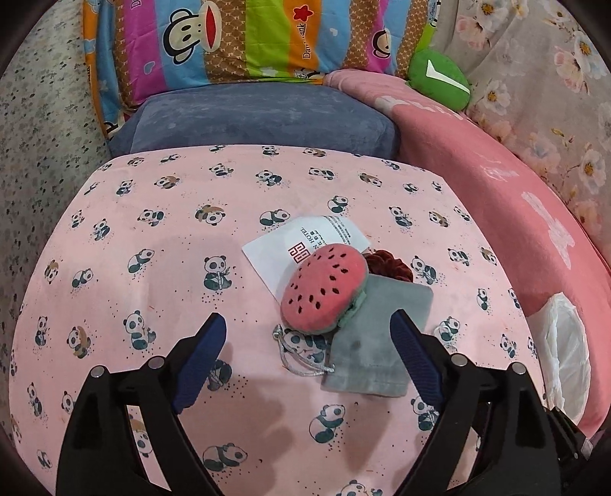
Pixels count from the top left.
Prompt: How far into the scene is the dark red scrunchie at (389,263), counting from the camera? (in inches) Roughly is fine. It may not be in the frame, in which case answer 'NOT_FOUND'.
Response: 8 in.

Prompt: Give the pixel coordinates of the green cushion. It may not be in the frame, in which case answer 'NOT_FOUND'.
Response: (438,79)

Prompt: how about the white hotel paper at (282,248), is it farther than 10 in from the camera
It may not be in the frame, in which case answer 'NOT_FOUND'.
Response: No.

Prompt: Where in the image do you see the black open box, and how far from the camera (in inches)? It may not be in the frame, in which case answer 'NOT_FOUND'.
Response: NOT_FOUND

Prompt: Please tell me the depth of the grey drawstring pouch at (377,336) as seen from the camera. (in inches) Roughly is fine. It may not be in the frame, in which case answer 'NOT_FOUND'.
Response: 6 in.

